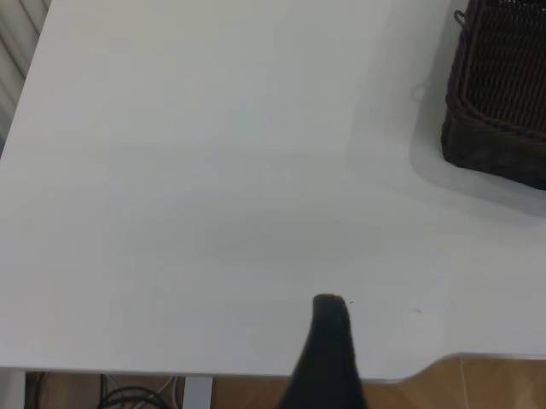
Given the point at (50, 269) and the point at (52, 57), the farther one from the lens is the point at (52, 57).
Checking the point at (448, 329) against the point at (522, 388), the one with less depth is the point at (448, 329).
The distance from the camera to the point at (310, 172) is 54.4 centimetres.
